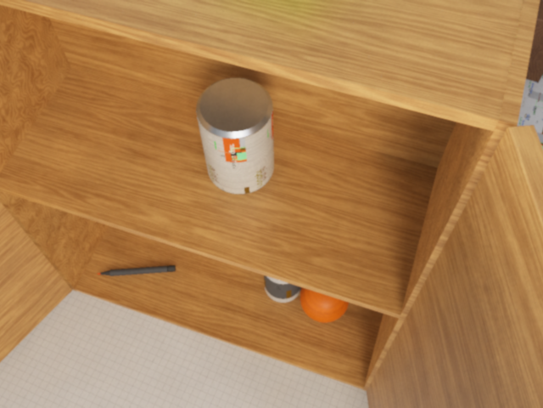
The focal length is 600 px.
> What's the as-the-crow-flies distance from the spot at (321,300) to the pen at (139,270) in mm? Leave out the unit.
289
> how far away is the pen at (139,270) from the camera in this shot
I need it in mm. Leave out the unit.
924
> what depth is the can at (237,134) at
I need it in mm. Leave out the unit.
554
